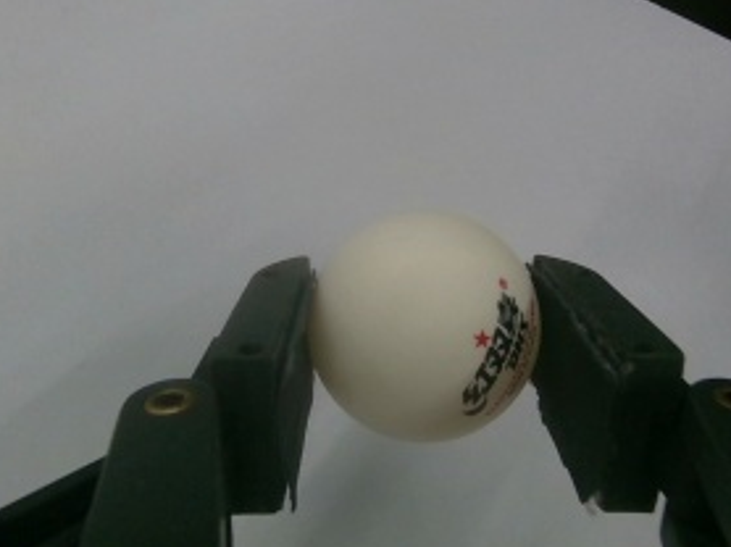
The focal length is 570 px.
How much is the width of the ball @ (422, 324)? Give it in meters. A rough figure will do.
0.03m

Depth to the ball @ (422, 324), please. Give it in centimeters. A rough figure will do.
7cm

